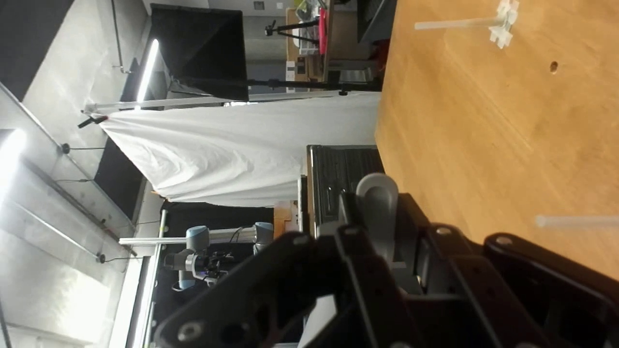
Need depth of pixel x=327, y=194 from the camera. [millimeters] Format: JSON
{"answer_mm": 1787}
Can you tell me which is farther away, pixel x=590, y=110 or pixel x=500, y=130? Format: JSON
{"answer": "pixel x=500, y=130"}
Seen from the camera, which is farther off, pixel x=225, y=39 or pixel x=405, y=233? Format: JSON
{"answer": "pixel x=225, y=39"}
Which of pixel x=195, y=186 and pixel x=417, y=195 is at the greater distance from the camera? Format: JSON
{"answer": "pixel x=195, y=186"}
